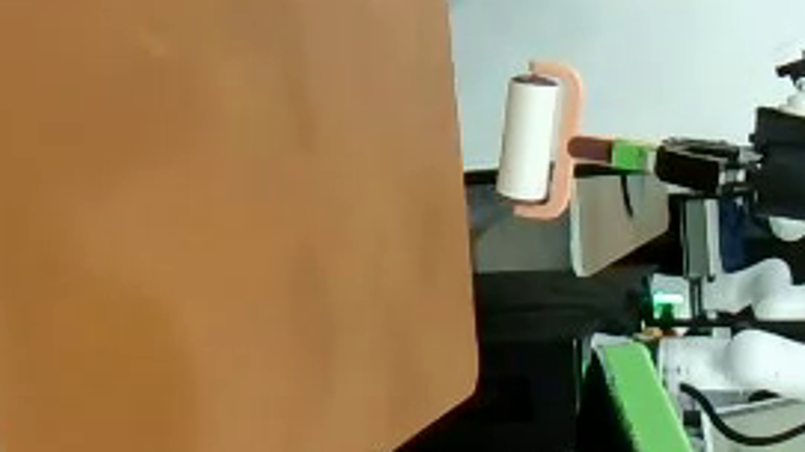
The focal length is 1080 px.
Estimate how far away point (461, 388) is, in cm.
116.2
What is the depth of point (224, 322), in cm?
76.2
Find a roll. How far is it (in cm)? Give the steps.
Position in the image: (533, 99)
Edge pixels: (520, 201), (537, 74)
Size in pixels = √((537 − 520)² + (201 − 74)²) = 128 px
Actual size ≈ 11.0 cm
Depth = focal length × actual size / size in pixels = 1080 × 11.0 / 128 = 92.8 cm
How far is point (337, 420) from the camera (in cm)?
89.6
